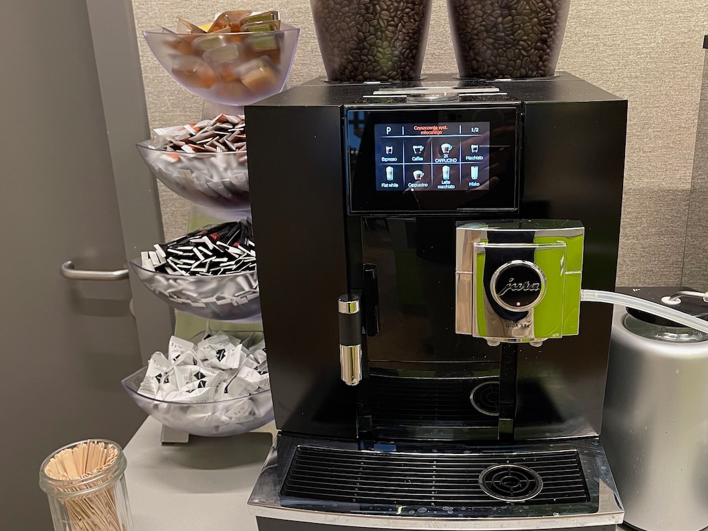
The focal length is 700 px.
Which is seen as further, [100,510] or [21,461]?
[21,461]

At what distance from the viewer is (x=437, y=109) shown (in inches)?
24.6

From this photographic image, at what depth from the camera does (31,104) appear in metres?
1.34

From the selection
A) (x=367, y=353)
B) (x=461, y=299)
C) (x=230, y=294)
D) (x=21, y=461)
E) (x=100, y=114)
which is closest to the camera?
(x=461, y=299)

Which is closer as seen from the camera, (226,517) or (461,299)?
(461,299)

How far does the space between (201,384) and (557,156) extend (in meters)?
0.54

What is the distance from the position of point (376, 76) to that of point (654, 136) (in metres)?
0.46

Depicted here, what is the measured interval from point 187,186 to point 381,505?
45 cm

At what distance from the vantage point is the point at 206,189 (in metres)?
0.86

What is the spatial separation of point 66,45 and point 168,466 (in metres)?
0.78

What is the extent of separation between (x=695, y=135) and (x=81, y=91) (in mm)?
1051

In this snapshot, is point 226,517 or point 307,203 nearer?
point 307,203

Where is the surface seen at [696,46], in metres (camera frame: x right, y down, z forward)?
(0.49, -0.31, 0.97)

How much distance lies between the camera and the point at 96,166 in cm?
135

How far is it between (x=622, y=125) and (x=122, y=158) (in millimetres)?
770

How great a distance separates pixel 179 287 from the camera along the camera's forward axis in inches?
34.1

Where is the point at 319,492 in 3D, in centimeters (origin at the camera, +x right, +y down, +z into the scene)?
(-3, 22, 68)

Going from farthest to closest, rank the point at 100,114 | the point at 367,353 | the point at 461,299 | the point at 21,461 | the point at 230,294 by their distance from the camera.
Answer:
the point at 21,461 → the point at 100,114 → the point at 230,294 → the point at 367,353 → the point at 461,299

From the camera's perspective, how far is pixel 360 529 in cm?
67

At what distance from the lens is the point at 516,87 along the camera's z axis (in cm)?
72

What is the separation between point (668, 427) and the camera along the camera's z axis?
0.73 meters

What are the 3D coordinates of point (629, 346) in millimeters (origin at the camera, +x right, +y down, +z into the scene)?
(299, 88, 737)

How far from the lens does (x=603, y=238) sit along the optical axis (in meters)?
0.65
